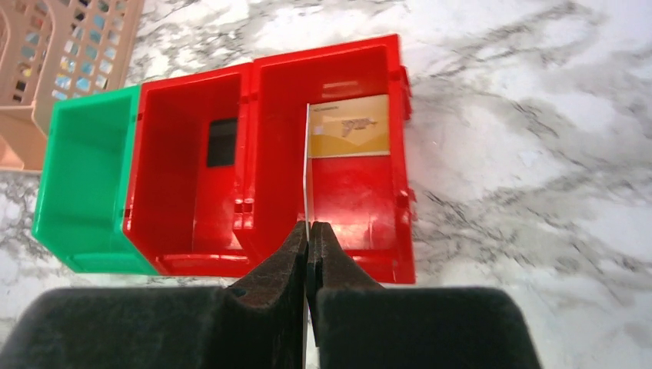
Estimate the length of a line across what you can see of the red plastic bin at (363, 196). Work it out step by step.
True size ≈ 11.7 cm
Edges: (247, 162), (404, 159)
Apparent size = √((404 − 247)² + (162 − 159)²) = 157 px
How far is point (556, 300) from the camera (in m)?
0.241
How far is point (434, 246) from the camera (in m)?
0.276
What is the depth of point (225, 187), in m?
0.349
